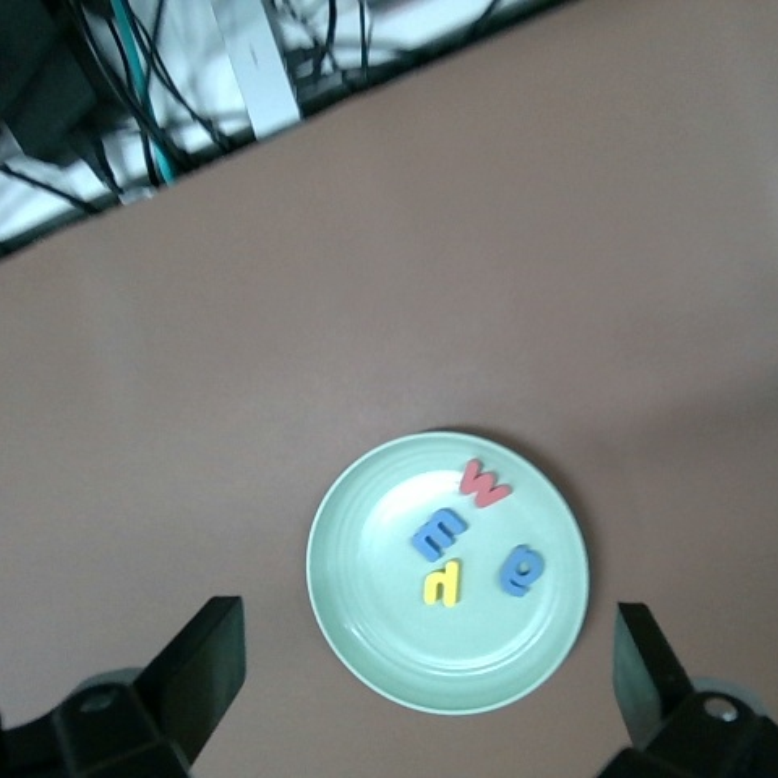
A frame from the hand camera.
<question>how far left right up down to get on the green plate at <386, 634>
In centimeters, please.</question>
<answer>5.2 centimeters to the left, 14.1 centimeters down</answer>
<question>Approach-axis distance from fingertips to the green plate at <386, 634>, please. In centimeters, please.</question>
<answer>29.0 centimeters</answer>
<question>Distance, please: fingertips to the round blue letter at <522, 568>. In centimeters, please.</question>
<answer>29.6 centimeters</answer>
